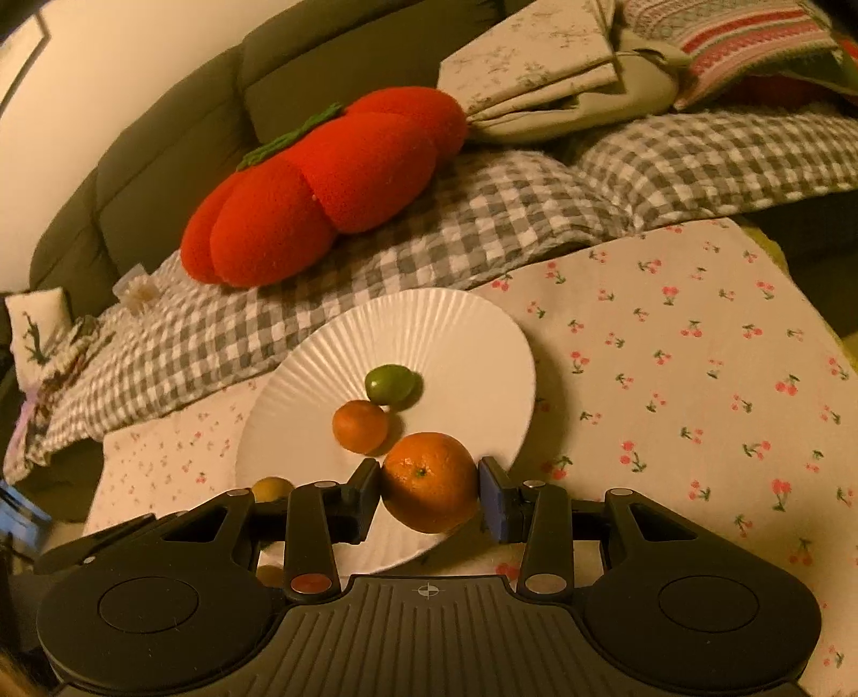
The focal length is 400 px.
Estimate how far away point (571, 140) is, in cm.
44.0
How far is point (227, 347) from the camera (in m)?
0.385
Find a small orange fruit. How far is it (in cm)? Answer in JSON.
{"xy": [430, 482], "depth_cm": 12.4}
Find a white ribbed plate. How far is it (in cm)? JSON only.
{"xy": [472, 356], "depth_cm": 25.6}
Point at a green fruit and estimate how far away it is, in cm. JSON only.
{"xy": [391, 383], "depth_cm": 26.8}
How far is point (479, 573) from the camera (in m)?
0.187
